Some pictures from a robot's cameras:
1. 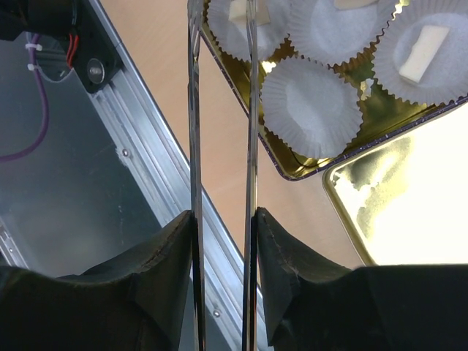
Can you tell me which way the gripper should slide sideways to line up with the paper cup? Right.
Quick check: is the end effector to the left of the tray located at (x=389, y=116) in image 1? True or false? True.
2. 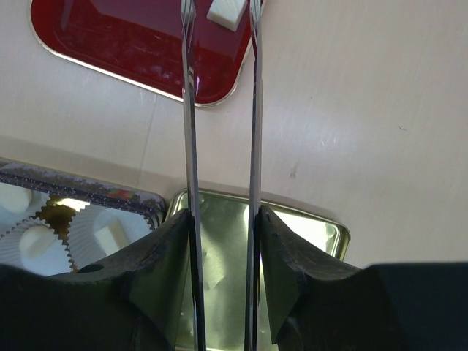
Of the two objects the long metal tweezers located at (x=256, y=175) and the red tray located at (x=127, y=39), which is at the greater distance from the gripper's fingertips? The red tray.
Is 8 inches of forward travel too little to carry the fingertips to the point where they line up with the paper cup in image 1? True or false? False.
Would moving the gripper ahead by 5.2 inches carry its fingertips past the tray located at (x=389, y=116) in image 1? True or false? True.
